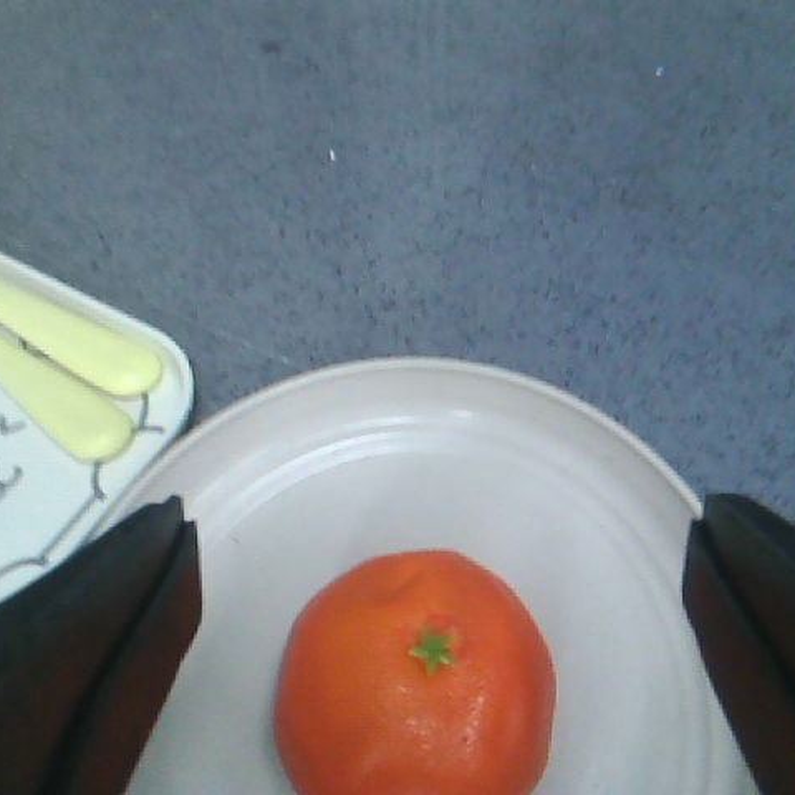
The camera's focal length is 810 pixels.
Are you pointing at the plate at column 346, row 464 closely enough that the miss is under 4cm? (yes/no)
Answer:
No
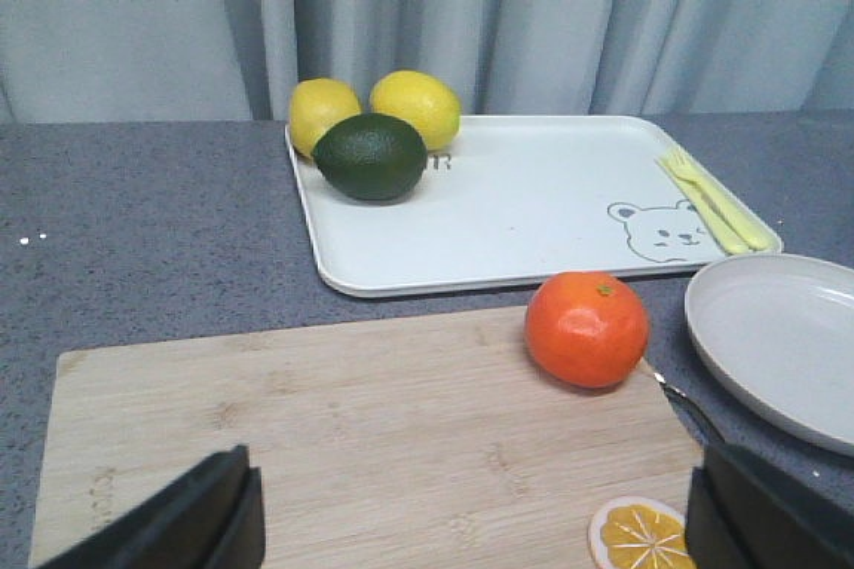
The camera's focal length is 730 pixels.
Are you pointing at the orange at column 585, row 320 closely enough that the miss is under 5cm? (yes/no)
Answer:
No
